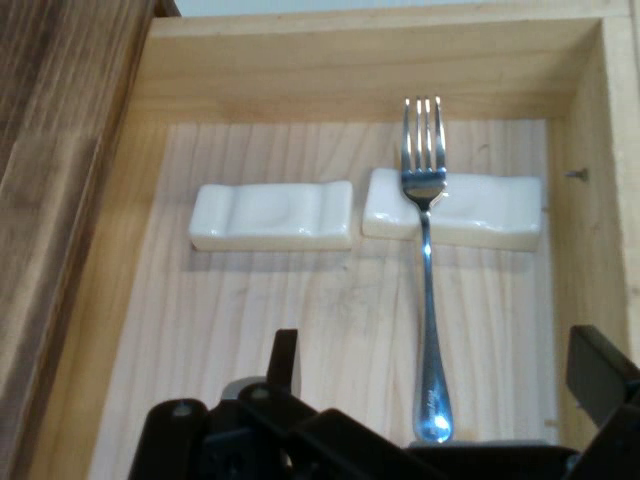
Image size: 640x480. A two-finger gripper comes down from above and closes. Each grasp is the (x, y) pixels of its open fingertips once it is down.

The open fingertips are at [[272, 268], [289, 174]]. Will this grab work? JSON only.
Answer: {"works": true}

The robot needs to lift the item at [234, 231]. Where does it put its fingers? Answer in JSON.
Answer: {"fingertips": [[271, 266], [279, 177]]}

